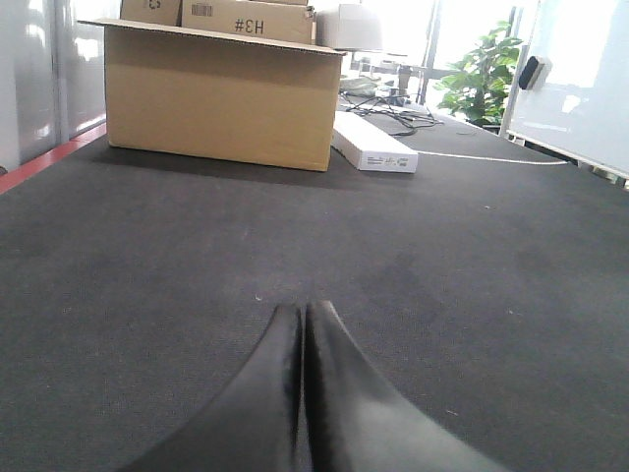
From where the picture was taken, the surface at (218,191) is about 805 mm away.
The camera is separated from the surface at (306,204) by 793 mm.
Looking through the camera, the surface at (123,410) is about 329 mm away.
Of the surface at (602,357) and the surface at (355,144), the camera is closer to the surface at (602,357).
The photo places the surface at (537,54) at a depth of 1681 mm.
